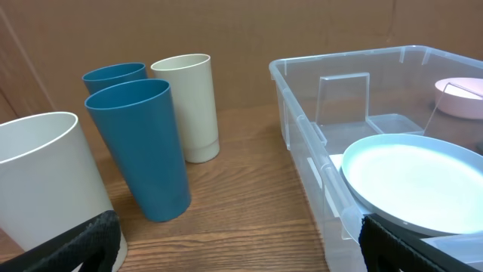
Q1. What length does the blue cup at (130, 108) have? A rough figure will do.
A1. 179 millimetres.

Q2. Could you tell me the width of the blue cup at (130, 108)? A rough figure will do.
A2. 75 millimetres.

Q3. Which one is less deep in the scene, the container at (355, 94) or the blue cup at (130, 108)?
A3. The blue cup.

